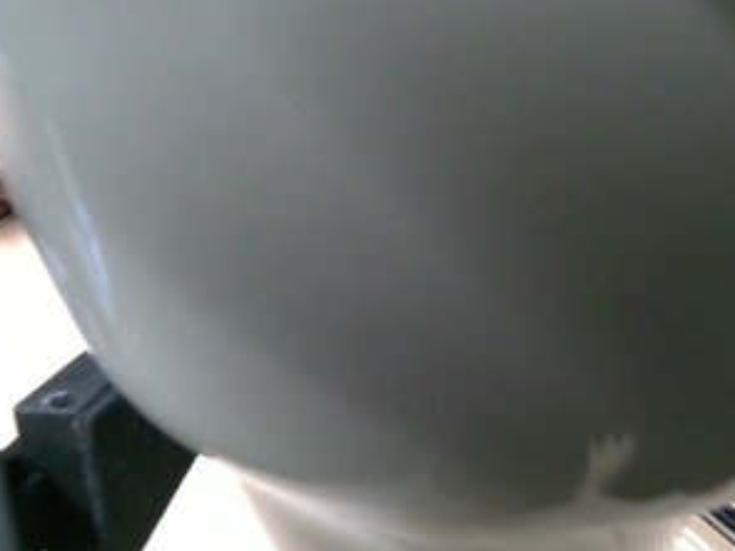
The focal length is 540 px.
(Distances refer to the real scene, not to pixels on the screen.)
<question>Please compute the straight-line distance between pixel (x=85, y=519) and pixel (x=8, y=317). Roughly is fine. Don't use digits.</question>
<answer>twenty-seven centimetres</answer>
<question>Is pixel (x=51, y=332) or pixel (x=108, y=492) the nearer one?</question>
<answer>pixel (x=108, y=492)</answer>
<question>How much distance separates the camera from pixel (x=53, y=292)? Roughly is fine. Don't use digits.</question>
<answer>thirty centimetres</answer>
<question>From where the camera is, is pixel (x=31, y=250) the more distant one compared to pixel (x=85, y=519)?</question>
<answer>yes</answer>
<question>So how far away from us is pixel (x=8, y=317) in this picture? Roughly is fine. Don't use digits.</question>
<answer>twenty-nine centimetres</answer>
